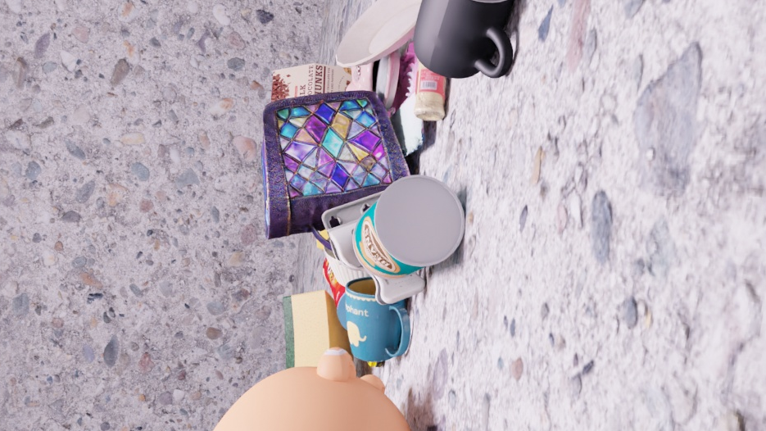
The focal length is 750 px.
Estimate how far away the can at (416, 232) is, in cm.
87.3
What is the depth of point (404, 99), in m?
1.06
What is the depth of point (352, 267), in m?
0.93
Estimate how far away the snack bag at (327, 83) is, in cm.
133.4
